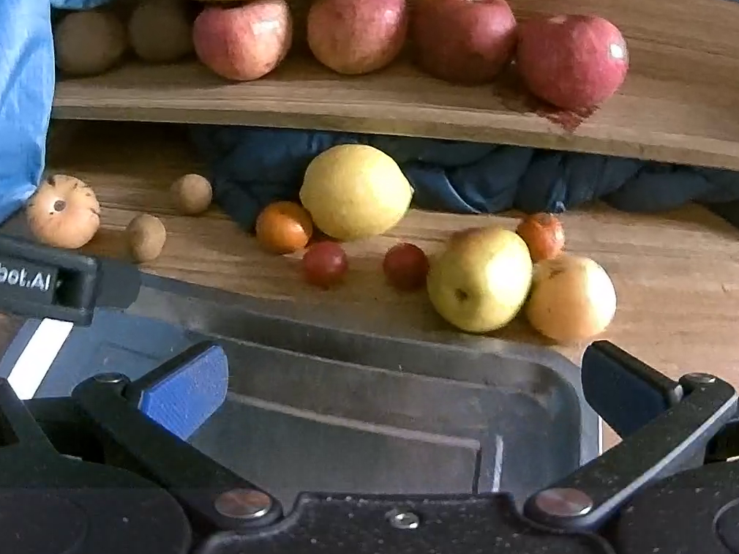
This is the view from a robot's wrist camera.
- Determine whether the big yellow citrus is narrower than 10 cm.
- yes
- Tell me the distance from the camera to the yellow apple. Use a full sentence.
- From where the picture was taken, the yellow apple is about 26 cm away.
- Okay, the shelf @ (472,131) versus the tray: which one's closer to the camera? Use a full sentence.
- Between the shelf and the tray, the one closer to the camera is the tray.
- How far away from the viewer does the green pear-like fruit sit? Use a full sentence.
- From the lens, the green pear-like fruit is about 26 cm away.
